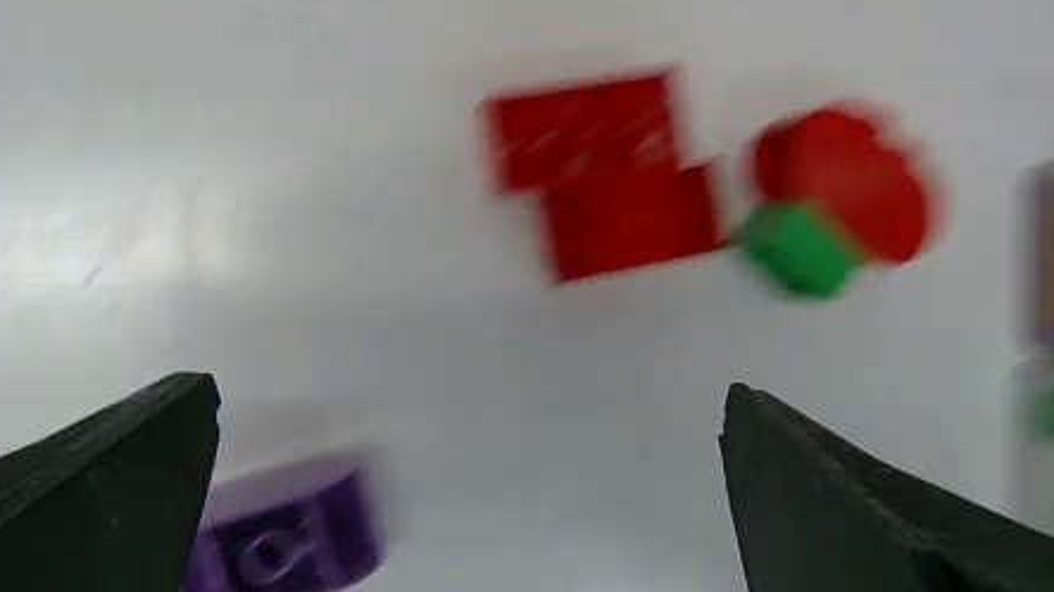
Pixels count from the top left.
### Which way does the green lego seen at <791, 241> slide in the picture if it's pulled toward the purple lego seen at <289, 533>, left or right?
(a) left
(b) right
a

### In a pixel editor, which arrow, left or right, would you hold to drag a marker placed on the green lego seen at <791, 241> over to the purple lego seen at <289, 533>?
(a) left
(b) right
a

